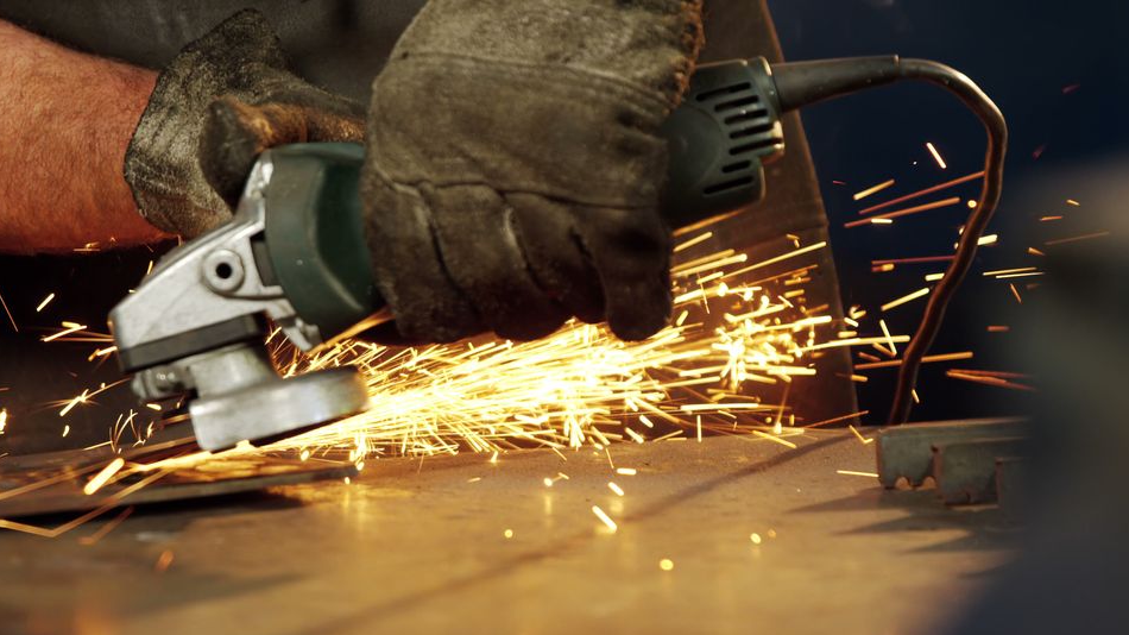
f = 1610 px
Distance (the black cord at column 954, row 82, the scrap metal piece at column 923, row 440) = 15.4 centimeters
